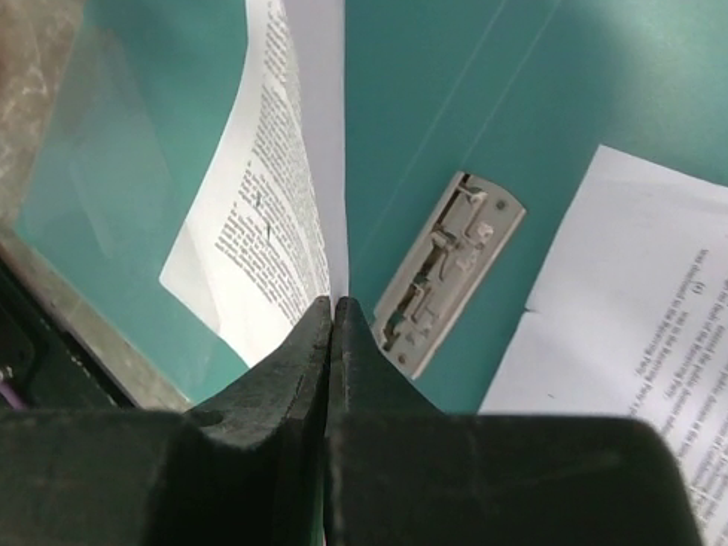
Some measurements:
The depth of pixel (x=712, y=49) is 0.212 meters.
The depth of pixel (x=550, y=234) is 0.247 meters.
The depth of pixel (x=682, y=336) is 0.229 meters.
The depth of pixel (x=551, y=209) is 0.245 meters.
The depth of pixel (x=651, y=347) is 0.234 meters.
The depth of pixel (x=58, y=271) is 0.388 meters.
